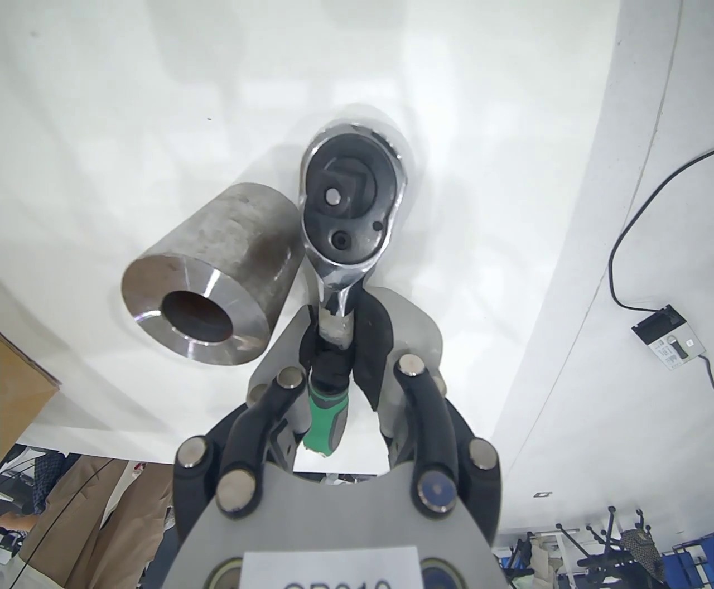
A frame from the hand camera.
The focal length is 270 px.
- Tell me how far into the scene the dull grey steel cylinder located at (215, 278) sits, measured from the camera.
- 5.9 cm
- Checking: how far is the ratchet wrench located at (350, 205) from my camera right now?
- 7.4 cm
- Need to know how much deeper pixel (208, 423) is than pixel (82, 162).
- 13.5 cm
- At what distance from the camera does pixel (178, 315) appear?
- 7.1 cm
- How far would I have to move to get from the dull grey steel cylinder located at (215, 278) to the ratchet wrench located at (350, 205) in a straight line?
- 3.9 cm
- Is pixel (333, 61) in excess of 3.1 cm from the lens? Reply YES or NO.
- YES
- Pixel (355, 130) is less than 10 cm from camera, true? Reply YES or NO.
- YES
